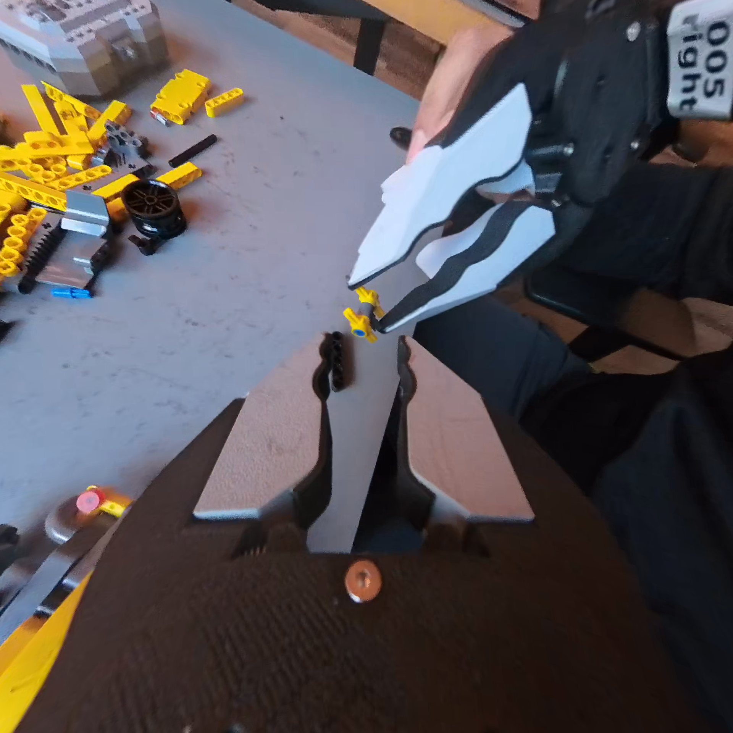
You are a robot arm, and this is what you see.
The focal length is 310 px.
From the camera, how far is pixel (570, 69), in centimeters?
Roughly 12.0 cm

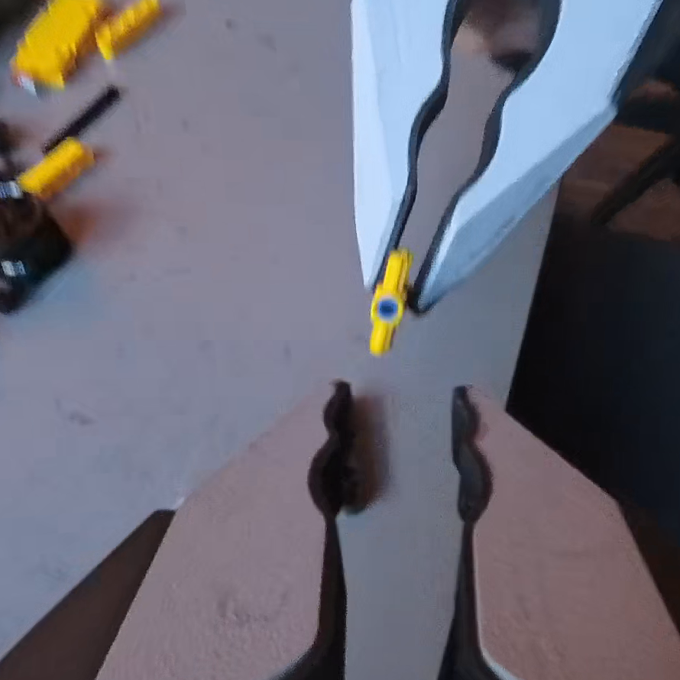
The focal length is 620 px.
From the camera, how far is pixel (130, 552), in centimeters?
Roughly 8.6 cm

